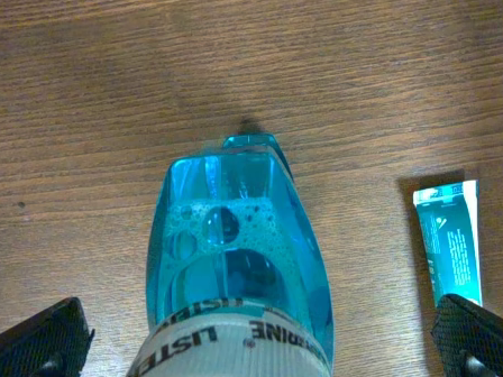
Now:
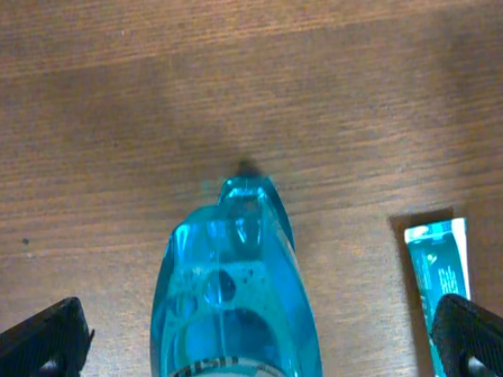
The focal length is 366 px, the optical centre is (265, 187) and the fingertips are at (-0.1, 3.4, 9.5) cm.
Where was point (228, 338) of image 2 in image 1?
[231, 281]
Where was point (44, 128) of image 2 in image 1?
[35, 85]
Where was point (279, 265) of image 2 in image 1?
[286, 204]
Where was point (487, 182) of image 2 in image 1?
[501, 142]
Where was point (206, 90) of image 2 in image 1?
[205, 43]
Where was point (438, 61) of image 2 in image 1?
[454, 11]
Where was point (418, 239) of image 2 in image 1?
[427, 202]
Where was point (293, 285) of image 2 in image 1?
[302, 229]
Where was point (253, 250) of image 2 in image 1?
[258, 187]
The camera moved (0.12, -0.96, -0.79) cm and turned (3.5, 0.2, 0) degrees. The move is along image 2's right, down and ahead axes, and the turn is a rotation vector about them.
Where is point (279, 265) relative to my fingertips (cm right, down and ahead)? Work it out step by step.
Same point in image 1: (286, 204)
Lens distortion: small
Without the rotation = (286, 204) rotated by (-3.5, -0.2, 0) degrees = (285, 226)
Disparity in y = 226 - 265 = -39 px
Pixels from centre = 226 - 187 = 39 px
Depth = (focal length * move down - pixels from centre * move ahead) / disparity = (366 * (-0.96) - 39 * (-0.79)) / (-39) = (-351.36 - (-30.81)) / (-39) = -320.55 / (-39) = 8.2 cm
Right of the camera = (x - centre x) * depth / focal length = (279 - 265) * 8.2 / 366 = 0.3 cm
Down from the camera = (y - centre y) * depth / focal length = (265 - 187) * 8.2 / 366 = 1.7 cm
Offset = (right, down, depth) - fingertips = (0.3, 1.7, 8.2) - (-0.1, 3.4, 9.5) = (0.4, -1.7, -1.3) cm
Would closing now pinch that exact spot? no
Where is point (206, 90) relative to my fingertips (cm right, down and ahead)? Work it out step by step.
Same point in image 1: (205, 43)
Lens distortion: small
Without the rotation = (205, 43) rotated by (-3.5, -0.2, 0) degrees = (205, 68)
Disparity in y = 68 - 90 = -22 px
Pixels from centre = 68 - 187 = -119 px
Depth = (focal length * move down - pixels from centre * move ahead) / disparity = (366 * (-0.96) - (-119) * (-0.79)) / (-22) = (-351.36 - 94.01) / (-22) = -445.37 / (-22) = 20.2 cm
Right of the camera = (x - centre x) * depth / focal length = (206 - 265) * 20.2 / 366 = -3.3 cm
Down from the camera = (y - centre y) * depth / focal length = (90 - 187) * 20.2 / 366 = -5.4 cm
Offset = (right, down, depth) - fingertips = (-3.3, -5.4, 20.2) - (-0.1, 3.4, 9.5) = (-3.2, -8.8, 10.7) cm
Would closing now pinch that exact spot? no
